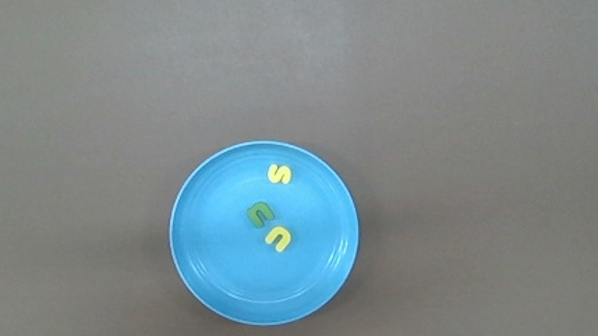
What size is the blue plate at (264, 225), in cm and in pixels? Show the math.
Physical size ≈ 19.7 cm
Opposite edges: (170, 232), (358, 232)
Apparent size = 358 - 170 = 188 px
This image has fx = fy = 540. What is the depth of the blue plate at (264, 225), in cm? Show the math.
Depth = focal length * physical size / apparent size = 540 * 19.7 / 188 = 56.6 cm
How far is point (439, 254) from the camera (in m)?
0.60
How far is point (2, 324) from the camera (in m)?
0.60
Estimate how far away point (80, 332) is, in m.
0.61
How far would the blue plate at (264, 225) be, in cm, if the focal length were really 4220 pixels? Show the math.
Depth = focal length * physical size / apparent size = 4220 * 19.7 / 188 = 442.2 cm
